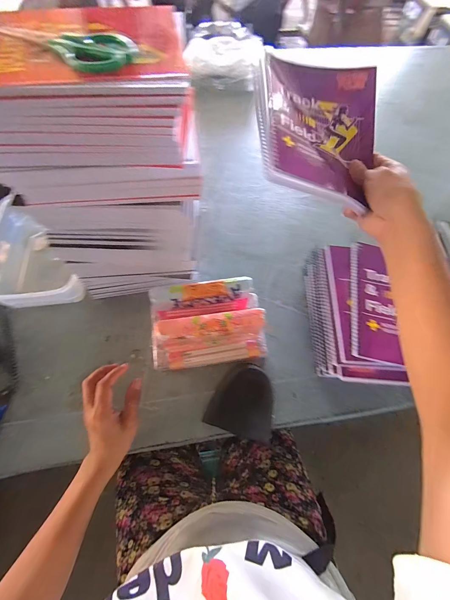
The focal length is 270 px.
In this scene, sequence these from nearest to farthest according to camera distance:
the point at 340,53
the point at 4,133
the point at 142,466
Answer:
the point at 4,133 < the point at 142,466 < the point at 340,53

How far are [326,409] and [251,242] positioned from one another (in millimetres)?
354

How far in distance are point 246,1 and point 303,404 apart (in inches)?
68.44

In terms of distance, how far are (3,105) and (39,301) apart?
0.32m

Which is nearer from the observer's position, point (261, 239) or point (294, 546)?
point (294, 546)

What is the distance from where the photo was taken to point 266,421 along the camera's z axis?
1.356 feet

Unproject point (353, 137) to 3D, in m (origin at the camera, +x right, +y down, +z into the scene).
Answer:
(0.161, -0.203, 0.342)

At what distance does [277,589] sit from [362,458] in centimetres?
56.1

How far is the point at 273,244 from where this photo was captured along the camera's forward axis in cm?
59.4

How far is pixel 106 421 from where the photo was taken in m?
0.35

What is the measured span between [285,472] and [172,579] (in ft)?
1.04

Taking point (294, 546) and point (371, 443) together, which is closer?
point (294, 546)

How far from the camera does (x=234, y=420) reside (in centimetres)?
41.2

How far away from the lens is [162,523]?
1.579 feet

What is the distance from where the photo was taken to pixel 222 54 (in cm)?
91.7

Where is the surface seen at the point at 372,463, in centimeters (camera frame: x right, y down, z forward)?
(34.3, 37.9, 63.5)

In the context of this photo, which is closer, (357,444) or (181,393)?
(181,393)

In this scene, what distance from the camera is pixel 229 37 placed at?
0.95 metres

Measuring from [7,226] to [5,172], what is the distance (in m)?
0.31

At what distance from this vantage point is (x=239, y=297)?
0.41 meters

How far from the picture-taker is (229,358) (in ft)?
1.49

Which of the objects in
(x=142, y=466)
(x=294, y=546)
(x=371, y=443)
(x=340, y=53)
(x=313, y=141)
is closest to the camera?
(x=313, y=141)

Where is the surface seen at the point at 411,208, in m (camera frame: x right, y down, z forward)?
(0.186, -0.091, 0.273)
